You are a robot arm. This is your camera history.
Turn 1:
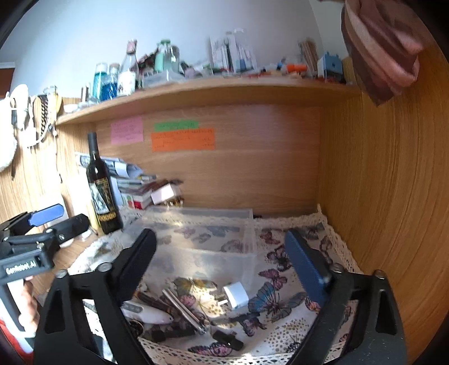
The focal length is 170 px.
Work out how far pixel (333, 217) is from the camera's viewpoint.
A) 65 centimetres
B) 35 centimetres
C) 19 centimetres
B
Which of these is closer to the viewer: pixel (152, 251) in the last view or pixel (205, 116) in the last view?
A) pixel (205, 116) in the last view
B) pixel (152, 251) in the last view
B
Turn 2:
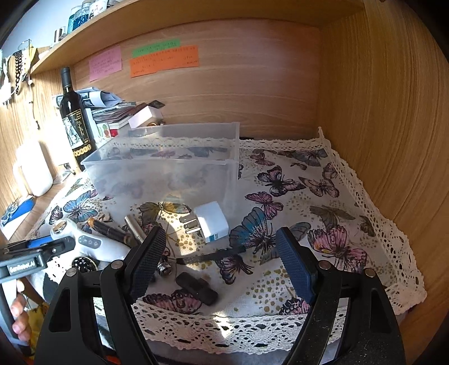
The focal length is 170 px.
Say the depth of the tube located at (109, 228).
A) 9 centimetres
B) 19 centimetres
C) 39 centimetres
B
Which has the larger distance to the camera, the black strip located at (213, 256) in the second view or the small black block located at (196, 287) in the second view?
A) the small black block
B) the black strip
B
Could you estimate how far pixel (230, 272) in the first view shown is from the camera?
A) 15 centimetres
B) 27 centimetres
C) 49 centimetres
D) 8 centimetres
B
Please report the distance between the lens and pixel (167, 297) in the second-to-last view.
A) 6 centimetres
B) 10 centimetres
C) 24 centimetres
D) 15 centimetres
C
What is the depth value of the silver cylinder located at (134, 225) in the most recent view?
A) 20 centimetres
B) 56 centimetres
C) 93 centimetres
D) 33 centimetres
A
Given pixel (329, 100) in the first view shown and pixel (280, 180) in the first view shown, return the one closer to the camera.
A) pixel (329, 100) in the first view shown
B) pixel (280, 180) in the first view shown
A
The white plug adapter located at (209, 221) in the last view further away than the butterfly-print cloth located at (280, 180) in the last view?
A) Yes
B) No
B
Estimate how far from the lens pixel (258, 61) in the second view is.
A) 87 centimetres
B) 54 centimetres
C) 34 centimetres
C
